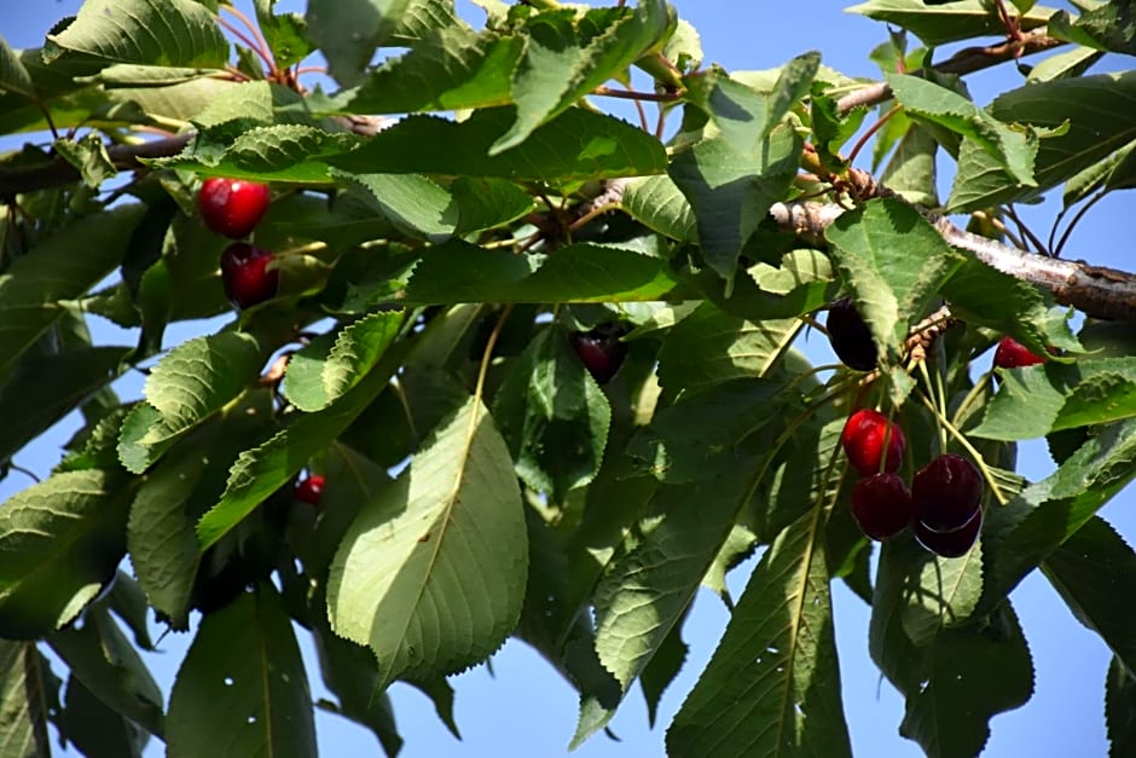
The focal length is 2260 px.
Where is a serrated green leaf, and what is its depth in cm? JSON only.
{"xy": [521, 163], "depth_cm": 63.9}
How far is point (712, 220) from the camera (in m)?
0.603
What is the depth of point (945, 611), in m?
0.756
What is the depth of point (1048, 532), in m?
0.668
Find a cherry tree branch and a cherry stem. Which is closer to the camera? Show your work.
Cherry tree branch: at (960, 65), depth ≈ 85.6 cm
Cherry stem: at (968, 450), depth ≈ 73.4 cm
Comparison: 73.4 < 85.6
Closer: cherry stem
